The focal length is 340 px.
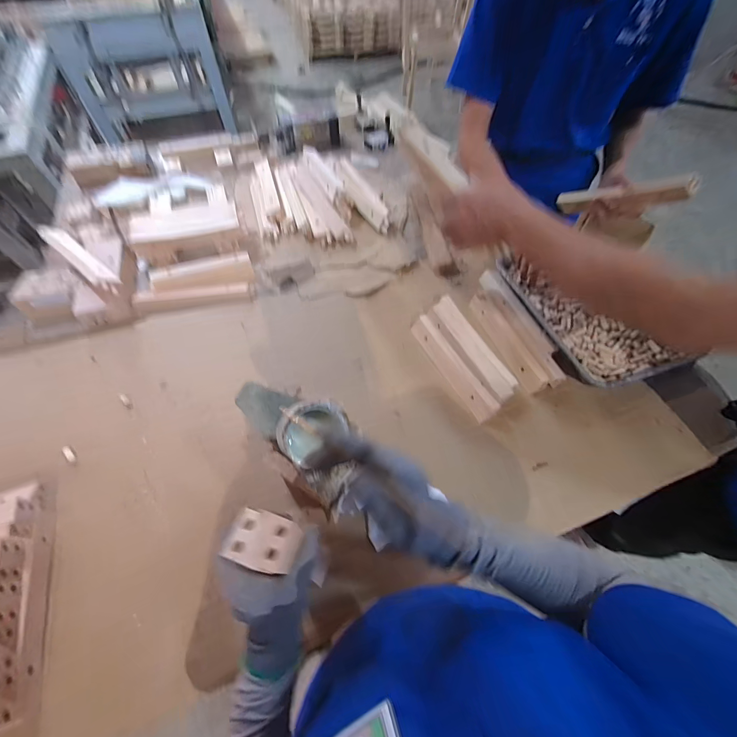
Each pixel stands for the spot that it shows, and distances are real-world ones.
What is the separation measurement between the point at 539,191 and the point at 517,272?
0.267m

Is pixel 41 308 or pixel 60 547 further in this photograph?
pixel 41 308

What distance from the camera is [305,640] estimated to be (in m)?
0.464

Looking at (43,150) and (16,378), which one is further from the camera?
(43,150)

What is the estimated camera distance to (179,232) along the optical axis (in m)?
0.805

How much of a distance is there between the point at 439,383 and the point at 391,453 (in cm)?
42.7

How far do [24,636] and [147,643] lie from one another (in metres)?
0.150

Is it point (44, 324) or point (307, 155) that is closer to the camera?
point (44, 324)

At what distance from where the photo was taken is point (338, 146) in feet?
3.754

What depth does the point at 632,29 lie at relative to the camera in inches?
24.60

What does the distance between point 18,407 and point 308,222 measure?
72.6cm

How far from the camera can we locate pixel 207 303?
31.05 inches

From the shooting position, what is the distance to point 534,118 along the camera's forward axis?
2.598 ft

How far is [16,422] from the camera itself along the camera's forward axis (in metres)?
0.626

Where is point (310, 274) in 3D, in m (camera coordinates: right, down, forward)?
(-0.144, -0.231, 0.835)

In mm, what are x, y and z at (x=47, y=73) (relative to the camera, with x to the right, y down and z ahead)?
(-1738, -1597, 1830)

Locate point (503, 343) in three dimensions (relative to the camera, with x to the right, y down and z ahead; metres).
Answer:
(0.284, -0.052, 0.711)

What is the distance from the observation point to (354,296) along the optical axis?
797 millimetres

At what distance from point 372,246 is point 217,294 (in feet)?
1.313

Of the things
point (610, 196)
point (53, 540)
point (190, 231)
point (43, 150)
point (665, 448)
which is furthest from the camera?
point (43, 150)

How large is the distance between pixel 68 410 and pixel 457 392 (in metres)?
0.742

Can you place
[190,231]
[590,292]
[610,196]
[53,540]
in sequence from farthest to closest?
[190,231] → [610,196] → [53,540] → [590,292]

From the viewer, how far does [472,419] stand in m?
0.631
